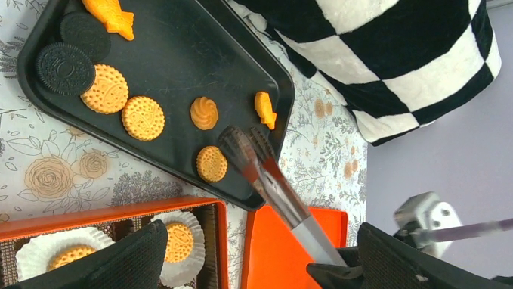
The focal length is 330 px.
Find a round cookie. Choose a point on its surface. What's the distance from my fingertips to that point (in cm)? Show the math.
Where the fingertips would meet: pixel (262, 226), depth: about 14.9 cm
Round cookie: pixel (211, 163), depth: about 43.2 cm
Ahead = object depth - fingertip depth = 43.2 - 14.9 = 28.3 cm
Right of the fingertips: about -7.3 cm
Down from the fingertips: about -4.7 cm
Straight-line distance = sqrt(ahead^2 + right^2 + down^2) = sqrt(28.3^2 + (-7.3)^2 + (-4.7)^2) = 29.6 cm
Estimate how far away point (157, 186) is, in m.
0.385
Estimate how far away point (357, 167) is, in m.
0.810
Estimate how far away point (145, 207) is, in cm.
32.7
